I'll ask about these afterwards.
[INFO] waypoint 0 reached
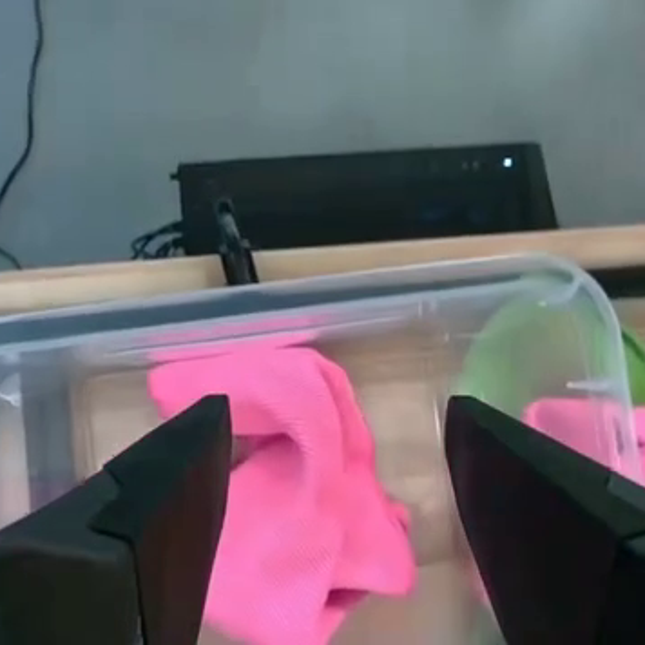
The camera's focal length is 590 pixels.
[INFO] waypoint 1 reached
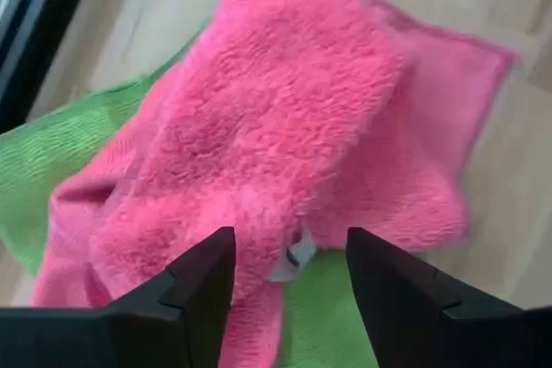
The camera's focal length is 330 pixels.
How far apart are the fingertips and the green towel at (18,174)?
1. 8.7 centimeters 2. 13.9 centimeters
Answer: 2. 13.9 centimeters
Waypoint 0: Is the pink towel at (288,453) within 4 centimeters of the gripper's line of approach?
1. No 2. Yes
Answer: 1. No
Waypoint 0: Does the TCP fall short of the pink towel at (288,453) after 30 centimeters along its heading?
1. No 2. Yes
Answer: 1. No
